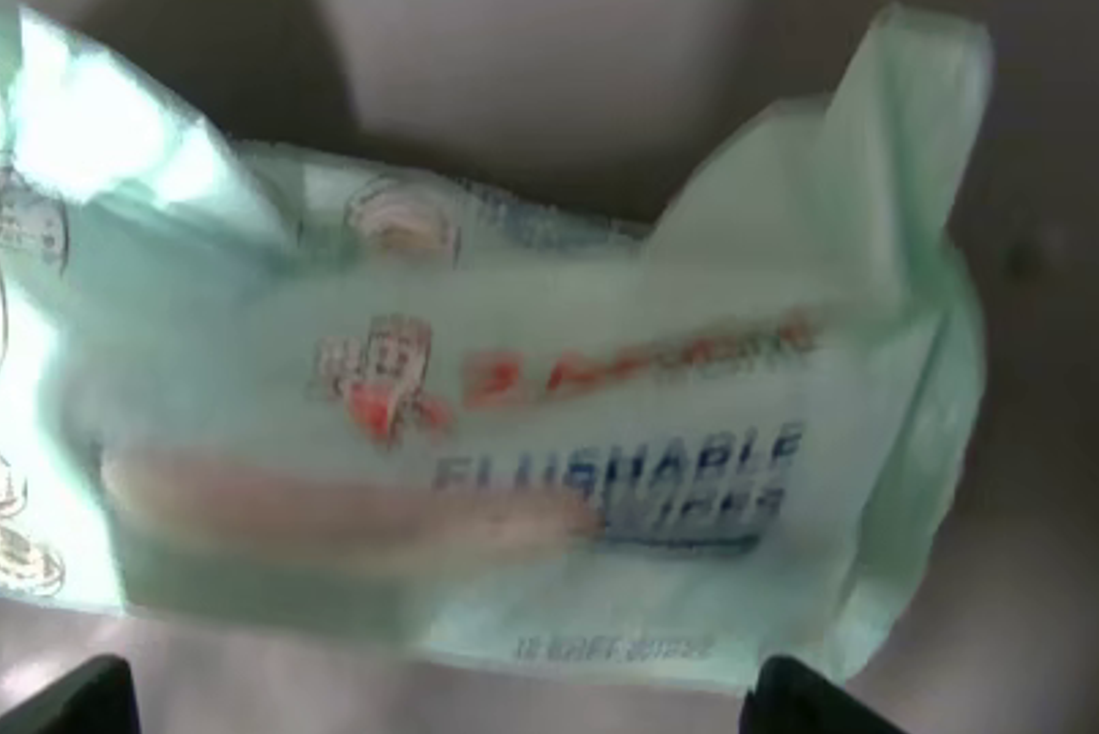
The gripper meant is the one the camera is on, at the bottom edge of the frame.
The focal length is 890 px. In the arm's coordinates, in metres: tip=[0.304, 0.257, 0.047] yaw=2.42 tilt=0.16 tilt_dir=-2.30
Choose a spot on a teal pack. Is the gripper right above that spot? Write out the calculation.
Teal pack: at (257, 386)
Spot straight below the gripper: (431, 579)
Error right in the picture ≈ -0.016 m
Error up in the picture ≈ 0.036 m
Picture right, in the arm's axes = (cos(yaw), sin(yaw)) = (cos(2.42), sin(2.42)) = (-0.751, 0.661)
Picture up, in the arm's axes = (-sin(yaw), cos(yaw)) = (-0.661, -0.751)
Move = error right × picture right + error up × picture up = -0.016 × (-0.751, 0.661) + 0.036 × (-0.661, -0.751) = (-0.012, -0.038) m
Target = tip + move = (0.304, 0.257) + (-0.012, -0.038) = (0.292, 0.219) m
Length of the move = √((-0.012)² + (-0.038)²) = 0.040 m
Lined up (within 0.02 m)? 0.040 ≥ 0.02, so no
